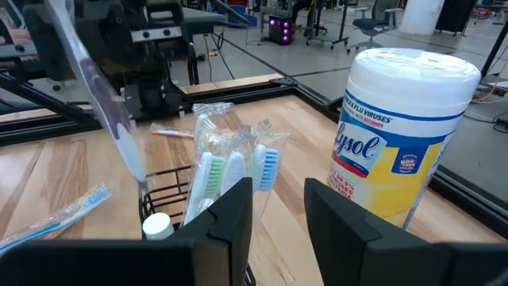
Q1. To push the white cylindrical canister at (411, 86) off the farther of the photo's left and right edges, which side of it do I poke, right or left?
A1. right

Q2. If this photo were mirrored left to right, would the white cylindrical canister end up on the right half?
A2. no

